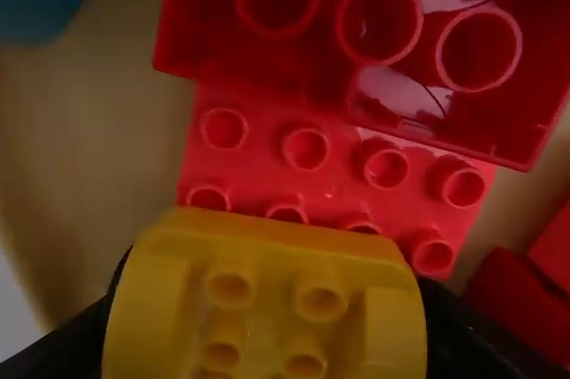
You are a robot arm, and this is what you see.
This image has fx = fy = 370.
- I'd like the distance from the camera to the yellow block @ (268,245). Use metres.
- 0.066 m
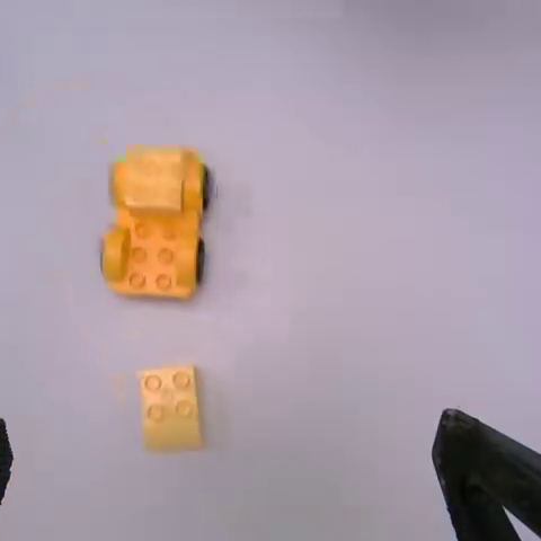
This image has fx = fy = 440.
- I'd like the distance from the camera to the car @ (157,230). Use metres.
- 0.272 m
